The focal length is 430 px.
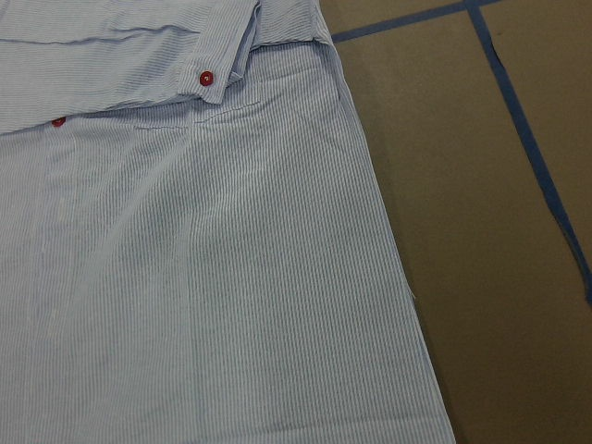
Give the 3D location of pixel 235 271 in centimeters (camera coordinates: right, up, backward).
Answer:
(-4.6, -3.8, -31.9)

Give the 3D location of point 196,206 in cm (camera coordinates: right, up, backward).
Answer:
(-8.1, 1.1, -34.5)

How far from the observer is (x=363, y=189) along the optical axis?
1.053 ft

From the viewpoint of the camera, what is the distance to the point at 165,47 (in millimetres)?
403

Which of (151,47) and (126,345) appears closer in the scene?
(126,345)

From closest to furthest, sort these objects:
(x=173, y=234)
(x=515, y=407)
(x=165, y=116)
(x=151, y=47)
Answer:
1. (x=515, y=407)
2. (x=173, y=234)
3. (x=165, y=116)
4. (x=151, y=47)

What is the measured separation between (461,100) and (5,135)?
402 mm

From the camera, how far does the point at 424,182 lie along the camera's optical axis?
0.321 meters

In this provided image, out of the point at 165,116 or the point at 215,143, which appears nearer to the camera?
the point at 215,143

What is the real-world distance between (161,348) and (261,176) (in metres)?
0.148

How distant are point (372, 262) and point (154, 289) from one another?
16.5 cm

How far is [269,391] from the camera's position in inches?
11.32

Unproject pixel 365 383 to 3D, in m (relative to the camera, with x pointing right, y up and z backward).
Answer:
(0.045, -0.107, -0.280)

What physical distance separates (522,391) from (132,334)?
26.7 centimetres

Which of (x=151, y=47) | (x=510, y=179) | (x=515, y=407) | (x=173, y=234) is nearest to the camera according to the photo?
(x=515, y=407)

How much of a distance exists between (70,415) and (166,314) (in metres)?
0.094

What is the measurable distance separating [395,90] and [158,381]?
28.7cm

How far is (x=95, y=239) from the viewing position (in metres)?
0.344

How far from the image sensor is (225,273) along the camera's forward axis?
0.319 m

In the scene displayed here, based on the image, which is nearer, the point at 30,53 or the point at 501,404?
the point at 501,404

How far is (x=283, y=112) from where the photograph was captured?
1.174 ft

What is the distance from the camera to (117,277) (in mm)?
330

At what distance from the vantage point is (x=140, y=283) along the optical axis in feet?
1.076
